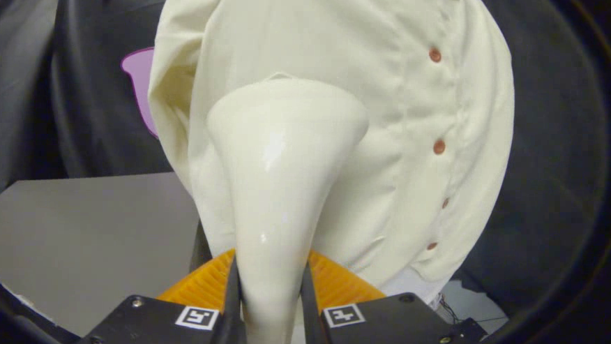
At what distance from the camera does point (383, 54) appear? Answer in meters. 0.153 meters
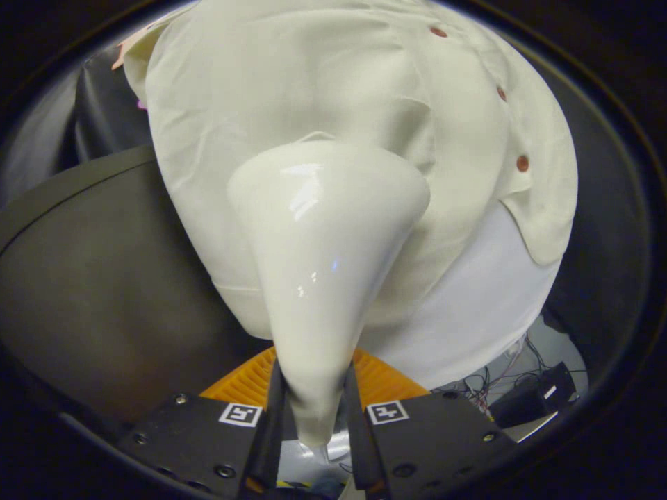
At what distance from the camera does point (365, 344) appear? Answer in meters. 0.182 meters
